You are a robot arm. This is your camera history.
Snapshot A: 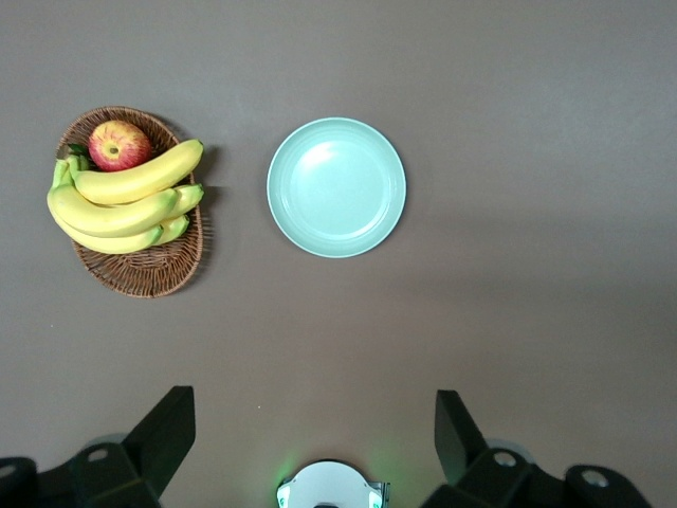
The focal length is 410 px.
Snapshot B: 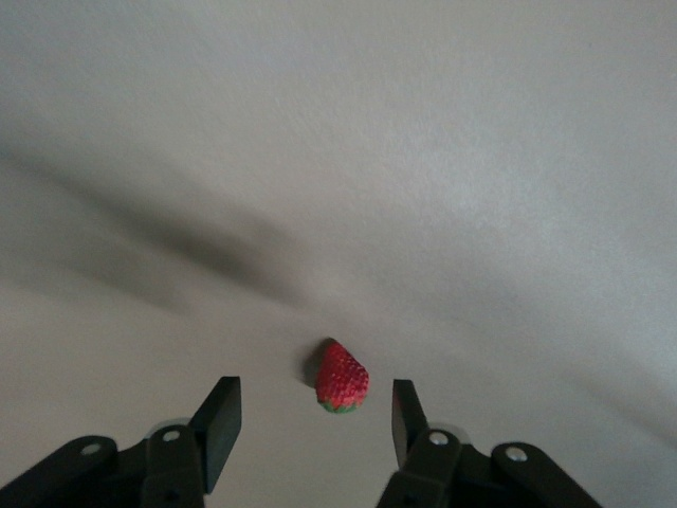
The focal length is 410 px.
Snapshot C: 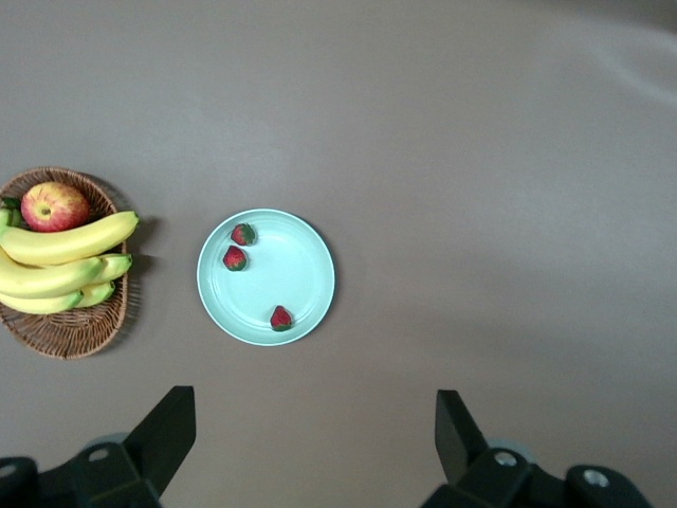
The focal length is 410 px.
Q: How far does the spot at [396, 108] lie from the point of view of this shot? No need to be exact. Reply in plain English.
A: The camera is separated from the spot at [396, 108] by 0.57 m.
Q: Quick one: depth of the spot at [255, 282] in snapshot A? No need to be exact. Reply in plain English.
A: The spot at [255, 282] in snapshot A is at a depth of 0.65 m.
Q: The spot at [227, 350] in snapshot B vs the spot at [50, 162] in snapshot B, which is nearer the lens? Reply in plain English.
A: In the depth comparison of the spot at [227, 350] in snapshot B and the spot at [50, 162] in snapshot B, the closer one is the spot at [50, 162] in snapshot B.
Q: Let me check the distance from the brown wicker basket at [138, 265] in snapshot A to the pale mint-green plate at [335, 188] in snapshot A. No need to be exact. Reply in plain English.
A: The distance separating the brown wicker basket at [138, 265] in snapshot A and the pale mint-green plate at [335, 188] in snapshot A is roughly 0.33 m.
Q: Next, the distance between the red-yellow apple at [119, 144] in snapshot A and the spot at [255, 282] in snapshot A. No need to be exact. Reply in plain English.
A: The red-yellow apple at [119, 144] in snapshot A and the spot at [255, 282] in snapshot A are 0.27 m apart.
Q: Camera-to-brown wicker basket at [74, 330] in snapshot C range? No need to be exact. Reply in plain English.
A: The brown wicker basket at [74, 330] in snapshot C lies at roughly 0.62 m from the camera.
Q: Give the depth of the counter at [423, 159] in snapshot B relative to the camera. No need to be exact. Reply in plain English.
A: Relative to the camera, the counter at [423, 159] in snapshot B sits at a depth of 0.21 m.
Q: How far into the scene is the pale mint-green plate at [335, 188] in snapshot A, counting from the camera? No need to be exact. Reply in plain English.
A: From where the picture was taken, the pale mint-green plate at [335, 188] in snapshot A is about 0.61 m away.
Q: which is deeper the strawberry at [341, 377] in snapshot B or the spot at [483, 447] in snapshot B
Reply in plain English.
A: In terms of distance to the camera, between the strawberry at [341, 377] in snapshot B and the spot at [483, 447] in snapshot B the larger belongs to the spot at [483, 447] in snapshot B.
